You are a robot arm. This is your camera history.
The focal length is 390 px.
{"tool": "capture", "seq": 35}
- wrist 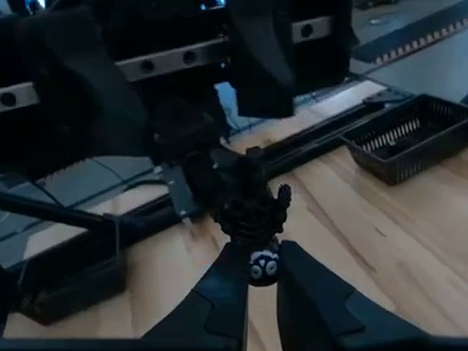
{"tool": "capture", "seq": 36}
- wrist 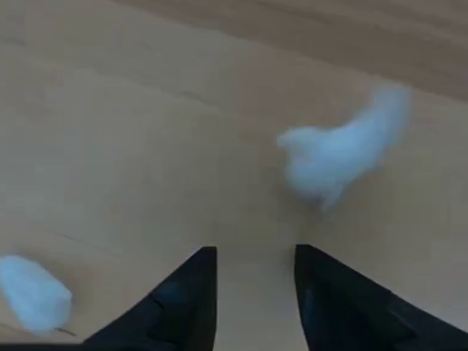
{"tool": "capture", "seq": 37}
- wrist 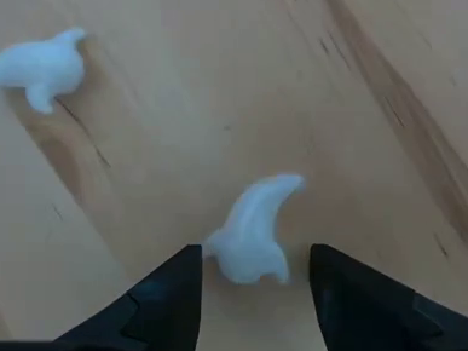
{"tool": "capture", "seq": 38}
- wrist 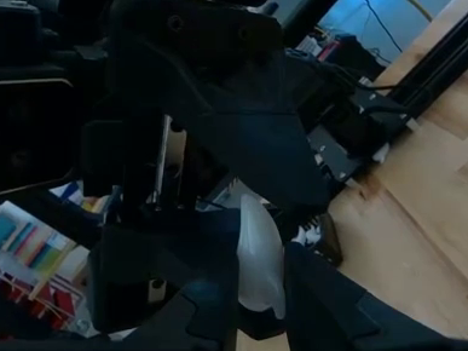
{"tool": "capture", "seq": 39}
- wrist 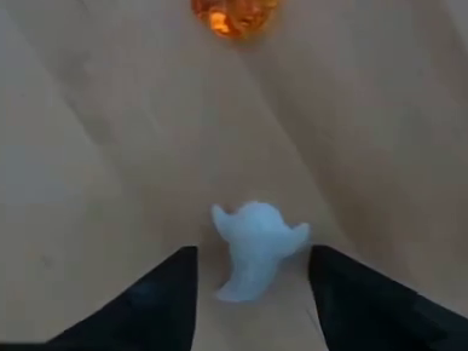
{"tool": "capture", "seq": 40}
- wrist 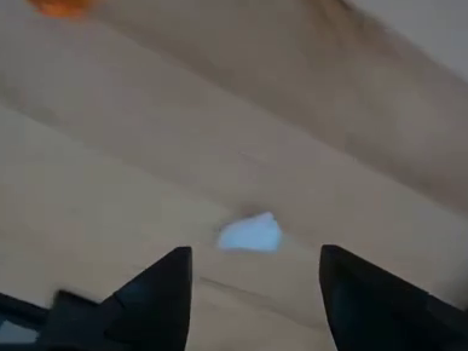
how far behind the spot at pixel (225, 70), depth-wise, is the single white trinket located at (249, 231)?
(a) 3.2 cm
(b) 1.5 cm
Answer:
a
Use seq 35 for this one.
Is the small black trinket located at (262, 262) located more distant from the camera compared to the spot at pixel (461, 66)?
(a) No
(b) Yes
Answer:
a
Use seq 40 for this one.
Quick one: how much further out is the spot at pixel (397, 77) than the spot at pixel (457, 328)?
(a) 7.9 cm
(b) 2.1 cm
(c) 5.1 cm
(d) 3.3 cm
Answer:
a
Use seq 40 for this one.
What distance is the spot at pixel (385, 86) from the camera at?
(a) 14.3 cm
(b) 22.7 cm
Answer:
a
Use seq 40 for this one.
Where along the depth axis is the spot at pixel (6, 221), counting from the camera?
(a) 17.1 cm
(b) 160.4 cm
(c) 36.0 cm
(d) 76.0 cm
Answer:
a
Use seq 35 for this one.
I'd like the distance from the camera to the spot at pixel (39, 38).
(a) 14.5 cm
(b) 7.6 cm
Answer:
a
